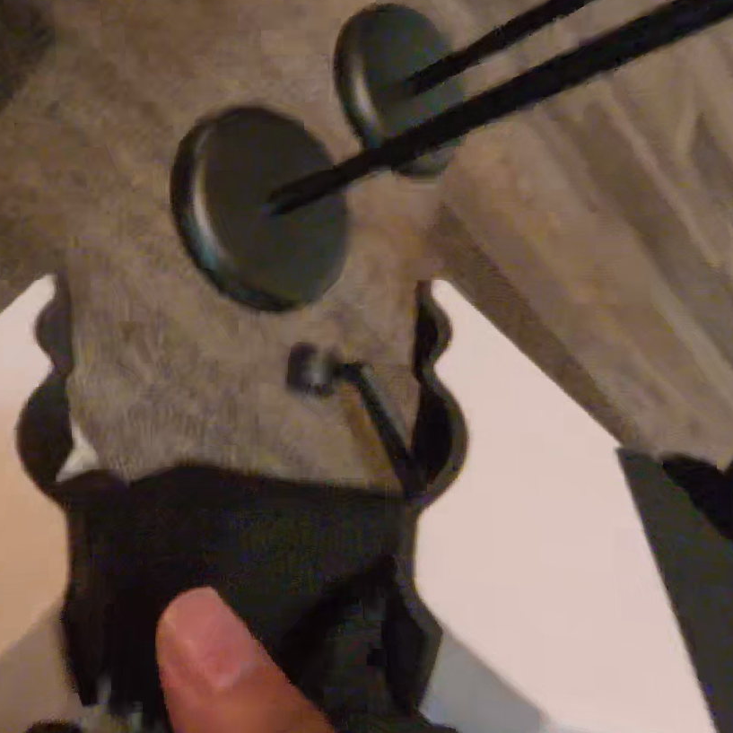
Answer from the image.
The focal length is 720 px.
pixel <429, 357> further than 7.4 cm from cam
(Y/N)
Y
pixel <140, 9> further than 100 cm from cam
(Y/N)
N
pixel <155, 451> further than 170 cm from cam
(Y/N)
N
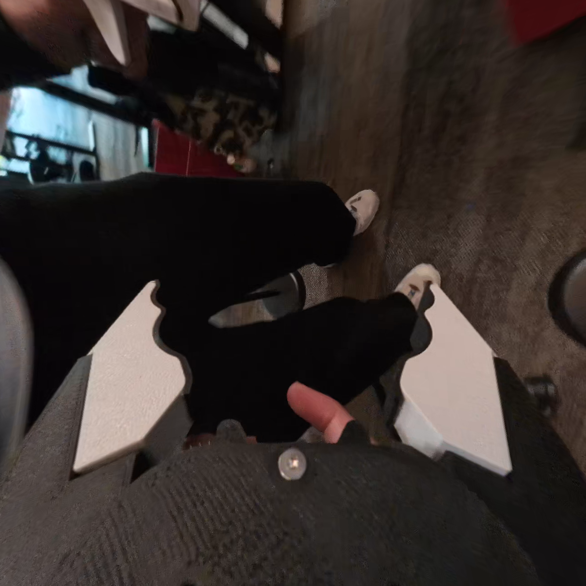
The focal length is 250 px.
pixel <127, 113> further than 330 cm from cam
(Y/N)
N
pixel <459, 341> further than 20 cm from cam
(Y/N)
N
pixel <478, 505> further than 3 cm from cam
(Y/N)
Y
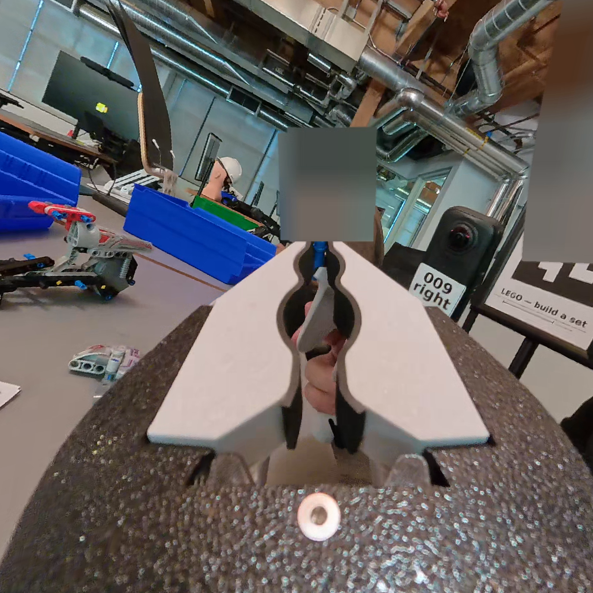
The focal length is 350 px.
pixel <317, 272> further than 10 cm from cam
(Y/N)
Y
pixel <266, 405> further than 20 cm from cam
(Y/N)
N
pixel <420, 4> further than 100 cm from cam
(Y/N)
Y
